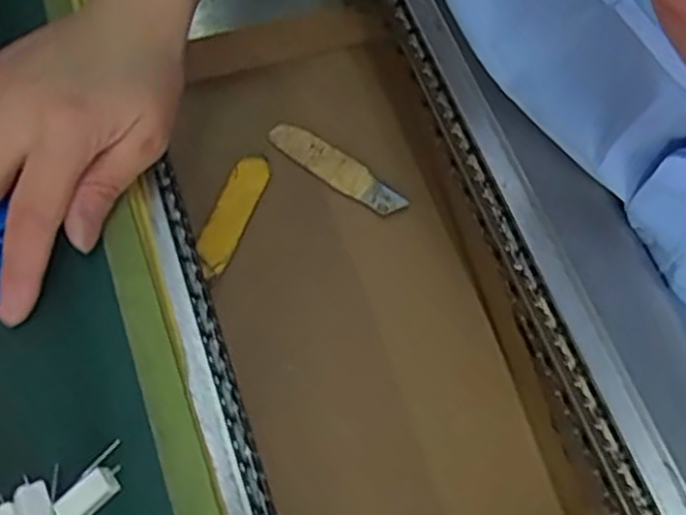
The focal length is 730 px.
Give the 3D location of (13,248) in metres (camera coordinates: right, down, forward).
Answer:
(-0.130, -0.004, 0.293)

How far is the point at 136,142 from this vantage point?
0.306 m

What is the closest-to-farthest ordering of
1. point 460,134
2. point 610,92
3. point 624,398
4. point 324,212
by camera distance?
point 610,92 < point 624,398 < point 460,134 < point 324,212

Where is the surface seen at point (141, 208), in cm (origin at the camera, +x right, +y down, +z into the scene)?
(-8.8, -2.2, 32.4)

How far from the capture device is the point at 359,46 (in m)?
0.489

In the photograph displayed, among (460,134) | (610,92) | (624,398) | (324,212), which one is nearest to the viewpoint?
(610,92)

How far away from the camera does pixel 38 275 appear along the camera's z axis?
0.299 m

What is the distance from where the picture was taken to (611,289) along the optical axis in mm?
310

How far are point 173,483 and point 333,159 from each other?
23.9cm

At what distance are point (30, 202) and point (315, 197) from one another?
0.196 m

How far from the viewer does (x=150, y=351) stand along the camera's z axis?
0.293m

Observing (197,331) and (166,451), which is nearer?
(166,451)

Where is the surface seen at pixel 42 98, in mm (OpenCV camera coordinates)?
(-119, -63, 294)

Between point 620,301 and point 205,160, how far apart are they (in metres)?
0.273

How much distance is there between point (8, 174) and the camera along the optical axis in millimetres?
296

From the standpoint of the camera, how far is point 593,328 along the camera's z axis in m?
0.306

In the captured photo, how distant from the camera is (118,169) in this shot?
307mm

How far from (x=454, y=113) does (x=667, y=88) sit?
0.135m

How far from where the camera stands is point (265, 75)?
0.489 metres

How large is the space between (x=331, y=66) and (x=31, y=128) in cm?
23.9

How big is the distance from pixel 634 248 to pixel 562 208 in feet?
0.117

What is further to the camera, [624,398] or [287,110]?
[287,110]
